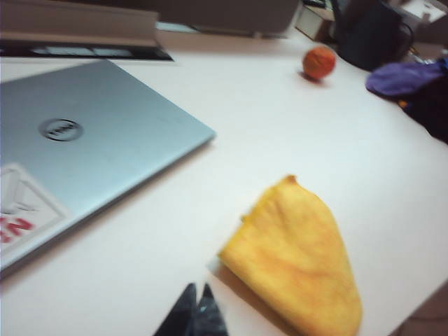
- In which lateral direction, left or right, does the white sticker sit relative to the gripper?
- Left.
- The laptop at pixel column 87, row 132 sideways from the fingers: how far?
- 0.161 m left.
- How much approach distance remains between the fingertips and the laptop?
- 0.283 m.
- How far is the white sticker in front of your fingers, counting only the direction they point?
- 0.162 m.
